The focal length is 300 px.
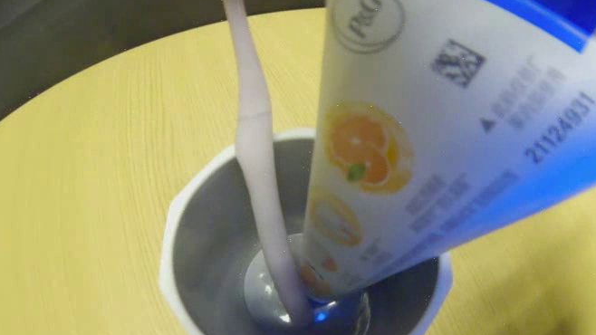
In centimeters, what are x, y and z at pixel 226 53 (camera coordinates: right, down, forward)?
(-7.8, -15.0, 30.0)

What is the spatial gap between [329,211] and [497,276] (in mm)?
190

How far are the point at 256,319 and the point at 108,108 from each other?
27.7 cm

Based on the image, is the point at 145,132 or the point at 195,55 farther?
the point at 195,55

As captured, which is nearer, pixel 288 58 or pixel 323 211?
pixel 323 211

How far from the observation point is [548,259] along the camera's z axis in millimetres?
173

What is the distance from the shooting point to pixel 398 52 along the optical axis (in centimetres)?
3.7

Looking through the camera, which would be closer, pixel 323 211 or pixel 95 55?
pixel 323 211

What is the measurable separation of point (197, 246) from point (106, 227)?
5.49 inches

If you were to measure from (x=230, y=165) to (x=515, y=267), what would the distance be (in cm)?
22.6

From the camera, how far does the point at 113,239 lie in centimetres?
17.6

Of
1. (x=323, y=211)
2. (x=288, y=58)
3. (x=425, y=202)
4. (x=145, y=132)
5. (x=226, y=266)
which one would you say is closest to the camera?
(x=425, y=202)

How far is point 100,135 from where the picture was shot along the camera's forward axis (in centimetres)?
23.4

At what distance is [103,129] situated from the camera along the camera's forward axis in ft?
0.783

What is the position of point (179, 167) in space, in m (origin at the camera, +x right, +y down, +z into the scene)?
(-0.089, -0.003, 0.209)

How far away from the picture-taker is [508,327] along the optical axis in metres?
0.145

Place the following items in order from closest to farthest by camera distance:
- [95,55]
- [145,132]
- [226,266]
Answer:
[226,266], [145,132], [95,55]

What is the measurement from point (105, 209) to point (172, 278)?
0.162 m

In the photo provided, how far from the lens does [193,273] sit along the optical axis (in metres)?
0.089

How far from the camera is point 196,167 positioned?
0.209 metres

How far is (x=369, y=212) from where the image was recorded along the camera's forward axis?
0.057 meters

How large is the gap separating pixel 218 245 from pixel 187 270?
0.087 feet

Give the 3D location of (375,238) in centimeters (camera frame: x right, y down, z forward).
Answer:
(1.7, 1.7, 6.0)
